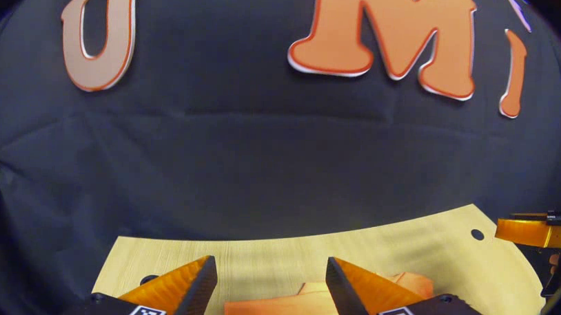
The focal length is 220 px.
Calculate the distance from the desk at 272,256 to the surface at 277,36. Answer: 48.6 cm
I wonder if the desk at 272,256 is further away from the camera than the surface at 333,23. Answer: yep
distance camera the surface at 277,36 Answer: 26.2 cm
